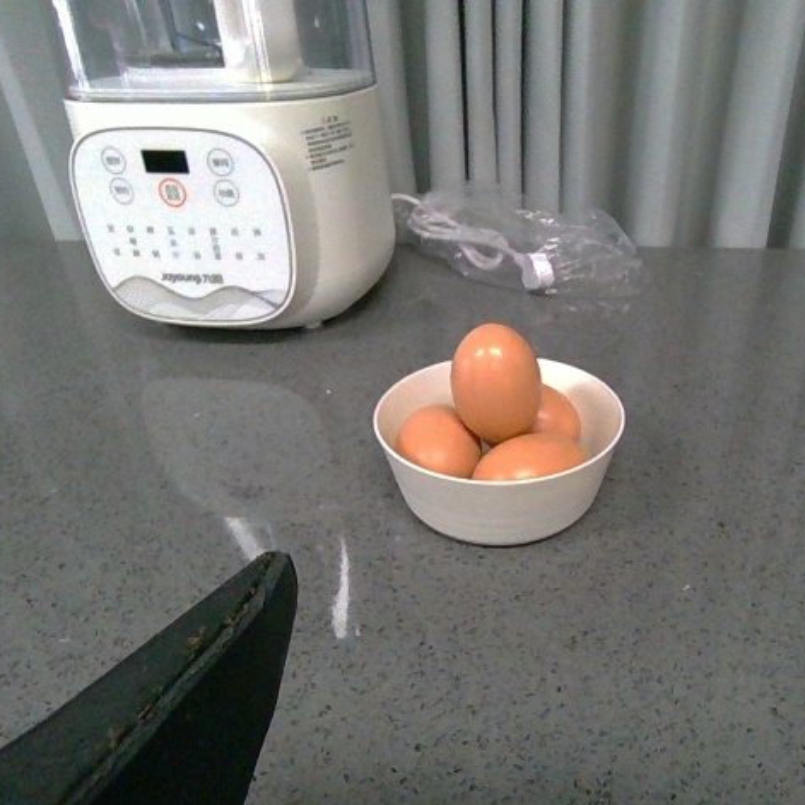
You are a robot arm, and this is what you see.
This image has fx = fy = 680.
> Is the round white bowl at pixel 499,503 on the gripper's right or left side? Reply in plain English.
The answer is left.
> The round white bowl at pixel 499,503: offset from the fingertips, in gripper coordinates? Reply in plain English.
The gripper should go 0.010 m left, 0.104 m down and 0.154 m forward.
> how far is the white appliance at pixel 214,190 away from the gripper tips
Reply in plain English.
0.422 m, roughly.
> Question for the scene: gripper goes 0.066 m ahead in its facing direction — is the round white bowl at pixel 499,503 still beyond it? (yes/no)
Yes
